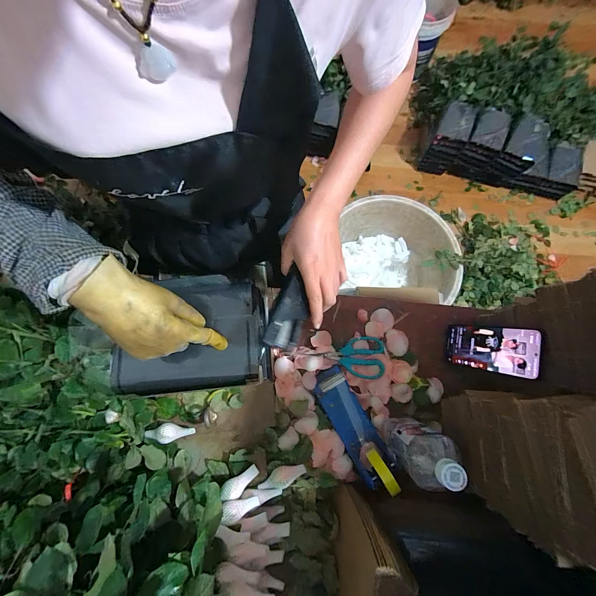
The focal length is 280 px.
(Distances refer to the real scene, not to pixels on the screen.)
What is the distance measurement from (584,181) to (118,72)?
2013 millimetres

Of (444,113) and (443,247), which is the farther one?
(444,113)

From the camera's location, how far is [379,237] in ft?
4.45

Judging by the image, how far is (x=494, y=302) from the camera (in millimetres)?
1367

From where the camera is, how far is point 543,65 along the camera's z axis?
4.506ft

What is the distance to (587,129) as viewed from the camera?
55.49 inches

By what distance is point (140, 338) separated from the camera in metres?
0.33

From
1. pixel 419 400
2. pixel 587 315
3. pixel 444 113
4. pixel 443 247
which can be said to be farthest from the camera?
pixel 444 113

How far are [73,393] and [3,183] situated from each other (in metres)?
0.30

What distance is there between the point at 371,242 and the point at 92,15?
1295mm

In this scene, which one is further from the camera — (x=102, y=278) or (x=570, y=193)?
(x=570, y=193)

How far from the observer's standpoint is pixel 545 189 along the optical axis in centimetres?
144.5

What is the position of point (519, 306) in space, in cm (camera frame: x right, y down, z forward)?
(35.8, 1.4, 45.2)

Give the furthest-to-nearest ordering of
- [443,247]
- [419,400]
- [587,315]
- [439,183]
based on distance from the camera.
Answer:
[439,183]
[443,247]
[419,400]
[587,315]

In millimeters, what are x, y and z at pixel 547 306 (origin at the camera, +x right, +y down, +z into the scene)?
(352, 12, 395)

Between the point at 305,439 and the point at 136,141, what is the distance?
50.1 cm

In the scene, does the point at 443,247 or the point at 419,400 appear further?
the point at 443,247

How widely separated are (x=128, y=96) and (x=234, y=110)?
0.07 meters

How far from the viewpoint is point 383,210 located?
1.20 m

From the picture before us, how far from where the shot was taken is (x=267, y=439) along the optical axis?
0.49 m

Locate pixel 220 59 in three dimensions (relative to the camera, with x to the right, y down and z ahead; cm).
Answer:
(-5.2, -15.8, 18.6)

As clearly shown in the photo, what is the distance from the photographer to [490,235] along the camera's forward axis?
1521mm

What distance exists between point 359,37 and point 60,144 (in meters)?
0.24
